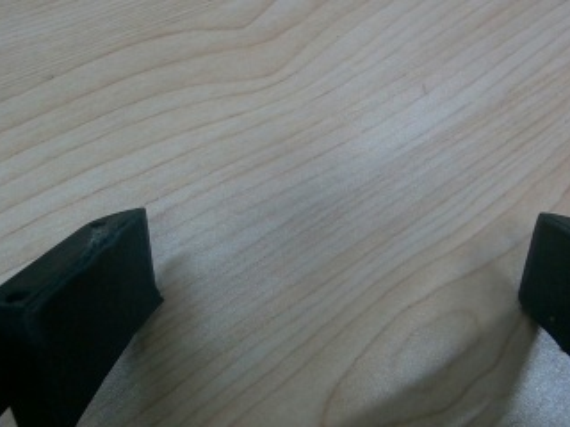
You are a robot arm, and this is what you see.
What's the distance to the point at column 385, row 235 from the camera position?
Answer: About 0.103 m
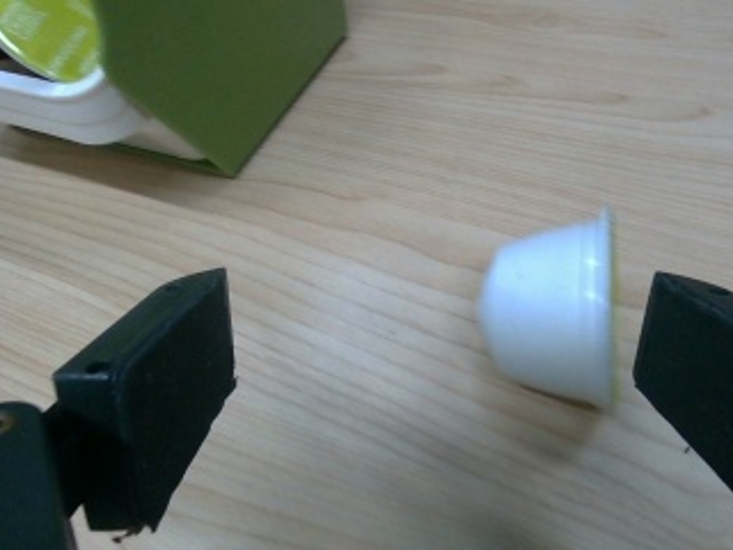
What's the distance to the point at column 289, row 234 from the camera position?
Answer: About 0.188 m
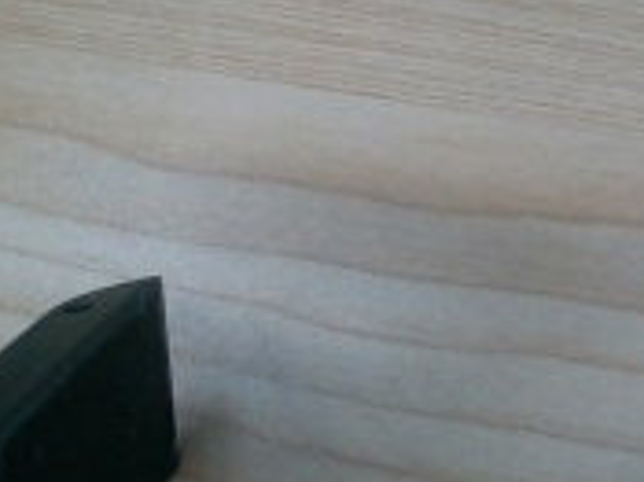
What's the distance to the point at column 104, row 296 from the camera position?
Answer: About 0.087 m
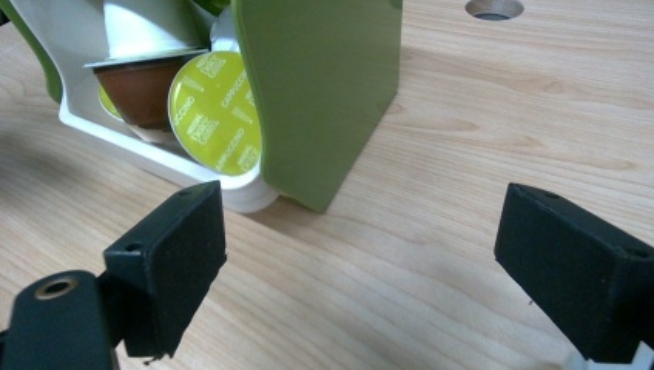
What's the distance to the point at column 230, row 71 from the camera position?
Answer: About 0.137 m
